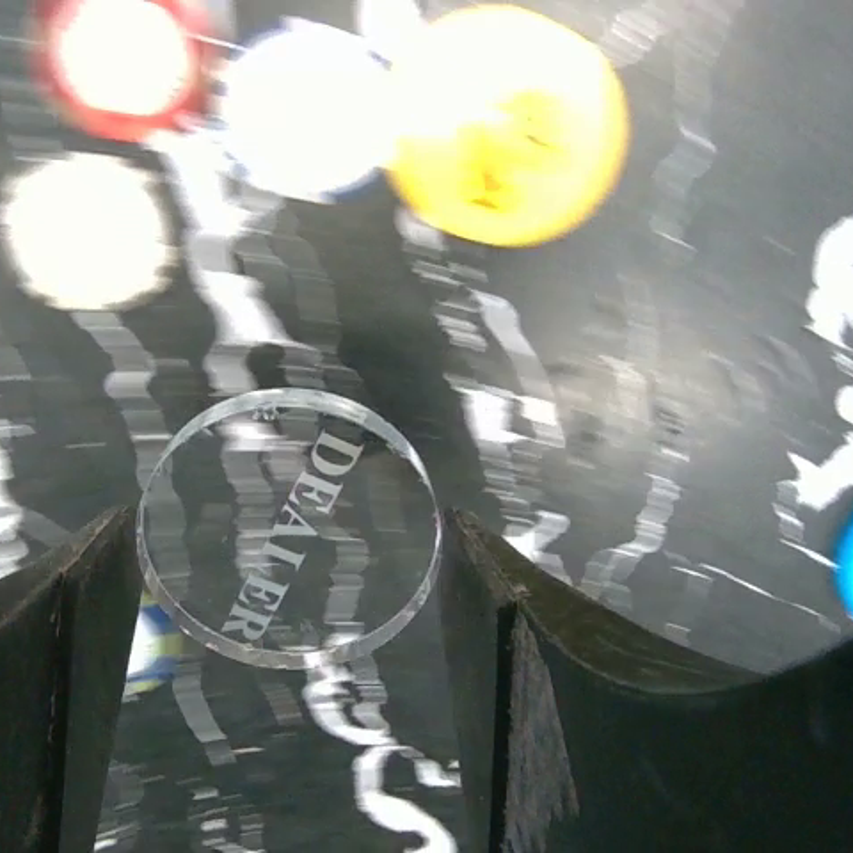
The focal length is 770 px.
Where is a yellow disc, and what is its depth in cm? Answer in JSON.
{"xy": [503, 173], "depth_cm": 17.8}
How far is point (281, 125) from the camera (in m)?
0.183
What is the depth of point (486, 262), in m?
0.189
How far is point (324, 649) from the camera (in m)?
0.164
